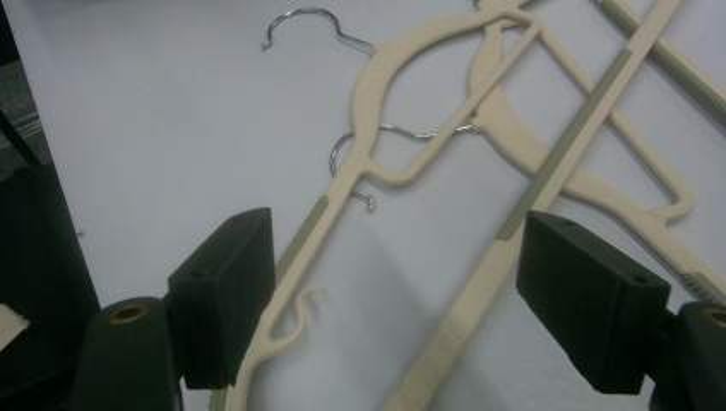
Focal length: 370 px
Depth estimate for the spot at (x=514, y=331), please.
Approximately 148 millimetres.
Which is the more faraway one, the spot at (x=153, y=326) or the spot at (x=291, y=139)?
The spot at (x=291, y=139).
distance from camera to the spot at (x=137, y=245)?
Approximately 175 millimetres.
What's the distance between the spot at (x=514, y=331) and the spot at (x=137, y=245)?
Approximately 172 millimetres.
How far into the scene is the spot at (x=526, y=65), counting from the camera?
Approximately 225 millimetres.
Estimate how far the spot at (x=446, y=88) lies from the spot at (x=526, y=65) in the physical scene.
Approximately 53 millimetres.
